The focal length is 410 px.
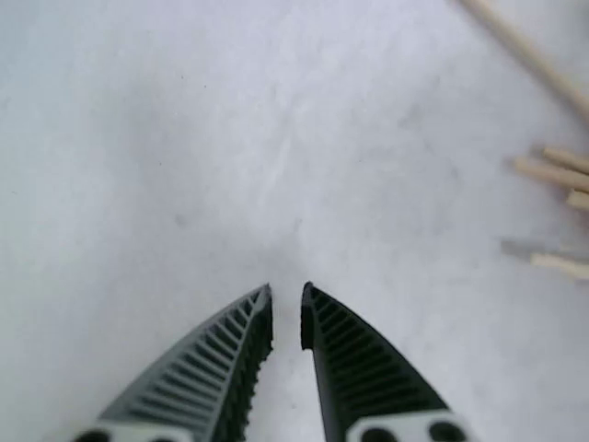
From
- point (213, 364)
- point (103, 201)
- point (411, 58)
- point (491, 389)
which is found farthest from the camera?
point (103, 201)

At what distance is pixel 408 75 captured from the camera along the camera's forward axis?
16.6 centimetres

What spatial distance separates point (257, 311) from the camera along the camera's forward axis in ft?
0.380

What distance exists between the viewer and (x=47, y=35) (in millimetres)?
214

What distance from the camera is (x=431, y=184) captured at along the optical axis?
15.6 centimetres

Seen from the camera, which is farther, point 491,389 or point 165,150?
point 165,150

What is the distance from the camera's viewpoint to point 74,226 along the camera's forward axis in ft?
0.617

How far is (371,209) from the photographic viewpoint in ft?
0.523

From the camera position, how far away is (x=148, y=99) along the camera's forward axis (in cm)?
19.2

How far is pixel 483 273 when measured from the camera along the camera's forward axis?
0.480 ft

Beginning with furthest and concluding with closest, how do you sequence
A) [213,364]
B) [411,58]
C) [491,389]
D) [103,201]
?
[103,201]
[411,58]
[491,389]
[213,364]

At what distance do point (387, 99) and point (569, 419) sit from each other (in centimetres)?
12.7

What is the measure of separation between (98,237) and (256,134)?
0.083 metres

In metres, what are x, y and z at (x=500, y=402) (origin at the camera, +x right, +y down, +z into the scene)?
(0.068, 0.060, 0.138)

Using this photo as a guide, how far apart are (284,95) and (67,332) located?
0.451 feet

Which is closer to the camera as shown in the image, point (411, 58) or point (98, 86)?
point (411, 58)

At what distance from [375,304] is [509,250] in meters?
0.050

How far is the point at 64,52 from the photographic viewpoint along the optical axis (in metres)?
0.209

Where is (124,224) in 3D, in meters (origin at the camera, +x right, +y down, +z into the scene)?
(-0.074, 0.002, 0.182)

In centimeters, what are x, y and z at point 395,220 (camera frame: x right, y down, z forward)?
(3.8, 0.0, 15.7)

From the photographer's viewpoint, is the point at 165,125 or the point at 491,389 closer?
the point at 491,389

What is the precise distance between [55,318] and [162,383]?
0.120 m

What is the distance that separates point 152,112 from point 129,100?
14 mm
